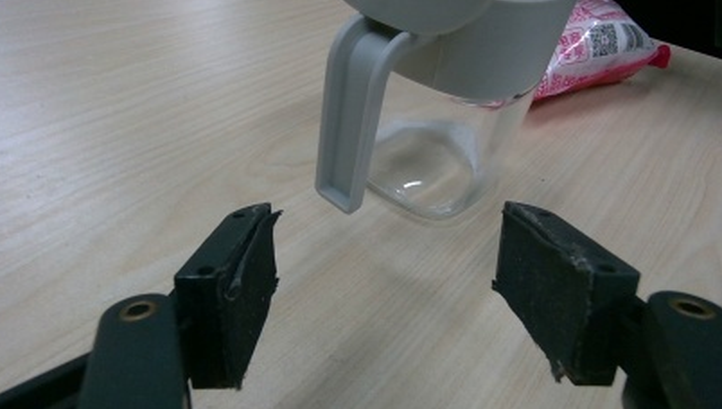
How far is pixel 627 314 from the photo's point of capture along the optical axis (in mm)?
68

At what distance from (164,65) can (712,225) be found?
1.168 feet

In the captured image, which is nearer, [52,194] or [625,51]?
[52,194]

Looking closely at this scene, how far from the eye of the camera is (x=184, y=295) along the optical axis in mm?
67

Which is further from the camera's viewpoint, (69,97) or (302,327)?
(69,97)

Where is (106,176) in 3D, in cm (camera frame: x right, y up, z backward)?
(-12.7, 1.4, -19.3)

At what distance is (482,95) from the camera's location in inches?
5.59

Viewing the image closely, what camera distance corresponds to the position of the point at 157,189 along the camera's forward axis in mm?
190

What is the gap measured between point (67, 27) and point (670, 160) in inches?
17.88

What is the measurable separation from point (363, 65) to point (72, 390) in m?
0.108

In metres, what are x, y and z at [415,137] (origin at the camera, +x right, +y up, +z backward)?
(0.034, 0.042, -0.241)

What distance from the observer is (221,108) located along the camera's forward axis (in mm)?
245

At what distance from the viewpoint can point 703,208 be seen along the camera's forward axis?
0.219 metres

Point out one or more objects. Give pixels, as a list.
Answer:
- jar (453, 121)

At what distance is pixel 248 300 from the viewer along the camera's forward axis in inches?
3.06

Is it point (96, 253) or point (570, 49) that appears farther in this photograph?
point (570, 49)

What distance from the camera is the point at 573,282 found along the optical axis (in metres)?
0.071

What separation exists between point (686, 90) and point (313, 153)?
32.8 cm
